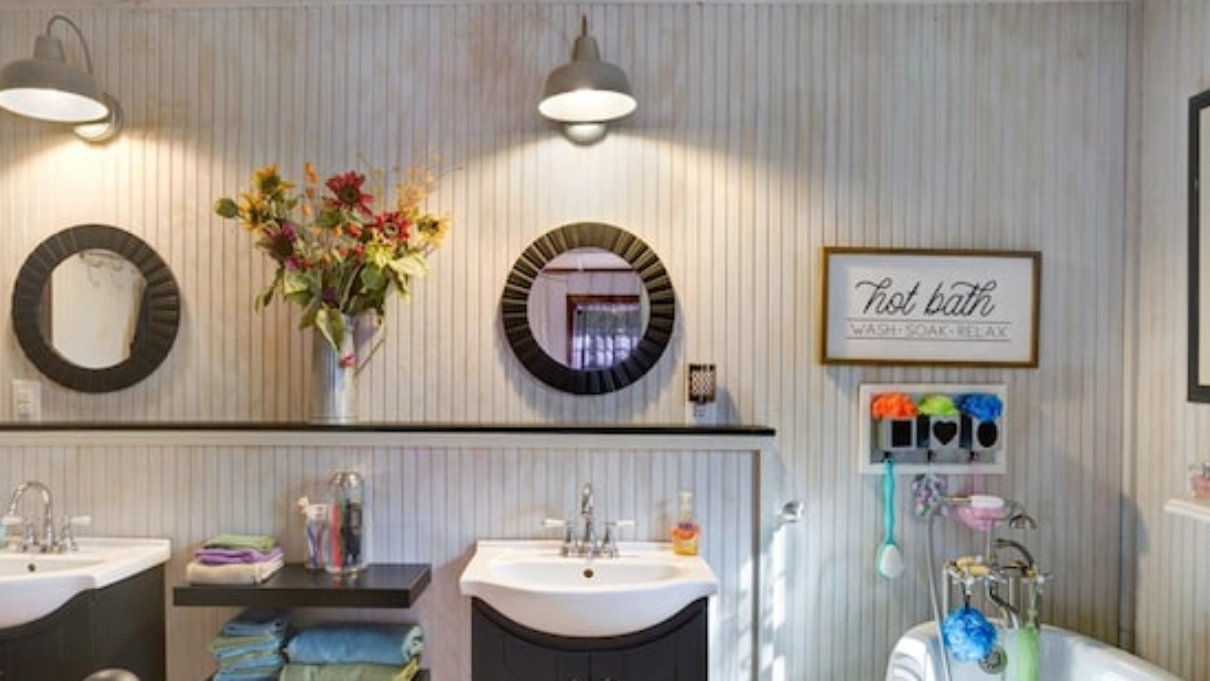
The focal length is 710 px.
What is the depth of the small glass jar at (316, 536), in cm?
218.9
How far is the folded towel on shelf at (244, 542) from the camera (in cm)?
216.0
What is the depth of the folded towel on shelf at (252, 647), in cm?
208.0
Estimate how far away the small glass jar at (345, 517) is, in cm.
218.0
